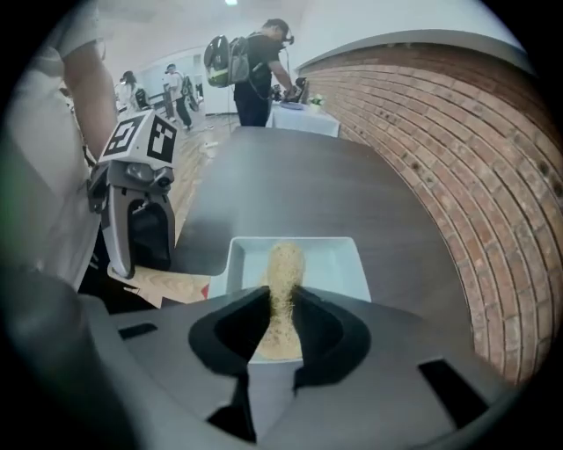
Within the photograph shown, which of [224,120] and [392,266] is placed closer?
[392,266]

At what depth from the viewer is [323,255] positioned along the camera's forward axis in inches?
8.78

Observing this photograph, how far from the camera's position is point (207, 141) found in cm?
224.2

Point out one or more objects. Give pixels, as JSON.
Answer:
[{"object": "backpack", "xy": [238, 61]}]

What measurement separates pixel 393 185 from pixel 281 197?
1.544ft

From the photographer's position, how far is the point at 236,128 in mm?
549

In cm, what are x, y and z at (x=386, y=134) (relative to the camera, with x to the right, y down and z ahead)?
(58.9, -49.2, 53.7)

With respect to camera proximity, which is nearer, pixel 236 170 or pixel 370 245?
pixel 370 245

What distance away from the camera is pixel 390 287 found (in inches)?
7.87

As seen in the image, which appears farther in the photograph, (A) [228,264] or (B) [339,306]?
(A) [228,264]

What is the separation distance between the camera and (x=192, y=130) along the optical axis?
2564 mm

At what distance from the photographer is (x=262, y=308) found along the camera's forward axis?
3.79 inches

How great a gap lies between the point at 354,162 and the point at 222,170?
0.49 metres

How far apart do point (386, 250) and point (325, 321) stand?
278mm

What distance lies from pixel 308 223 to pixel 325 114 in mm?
1396

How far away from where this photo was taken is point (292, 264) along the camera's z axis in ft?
0.38

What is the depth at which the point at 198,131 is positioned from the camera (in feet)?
8.35

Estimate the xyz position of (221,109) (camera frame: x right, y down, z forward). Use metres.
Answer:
(-1.853, -3.597, 3.212)
